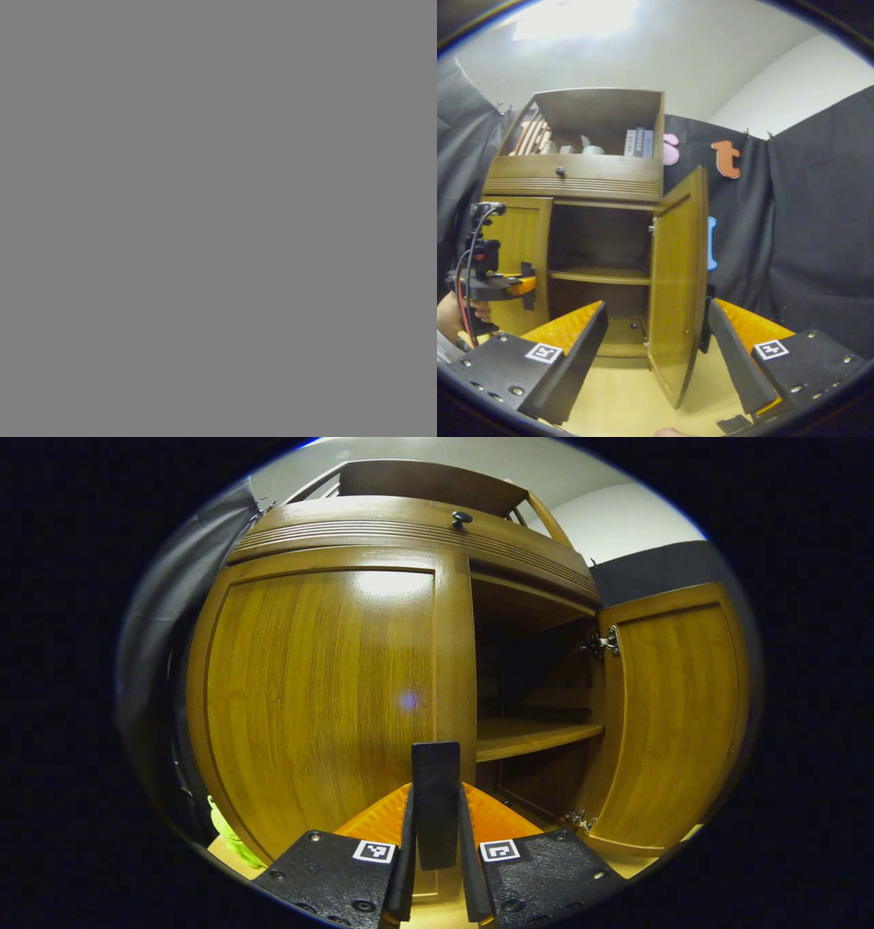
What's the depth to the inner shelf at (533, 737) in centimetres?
Roughly 27.0cm.
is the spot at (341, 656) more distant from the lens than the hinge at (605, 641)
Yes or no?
No.
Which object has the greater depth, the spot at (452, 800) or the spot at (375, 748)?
The spot at (375, 748).
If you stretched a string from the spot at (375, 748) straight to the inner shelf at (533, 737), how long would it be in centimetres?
Roughly 21.7cm.
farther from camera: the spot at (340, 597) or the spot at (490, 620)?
The spot at (490, 620).
